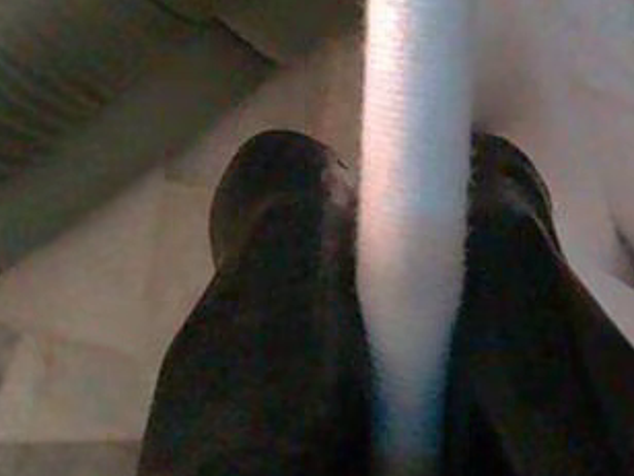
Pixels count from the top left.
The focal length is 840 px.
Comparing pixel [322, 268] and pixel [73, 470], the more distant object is pixel [73, 470].
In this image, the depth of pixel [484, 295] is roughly 2.5 inches.
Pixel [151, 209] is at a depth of 40.8 inches.
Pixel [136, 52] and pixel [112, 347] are 16.0 inches apart.
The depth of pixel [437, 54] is 2.4 inches.
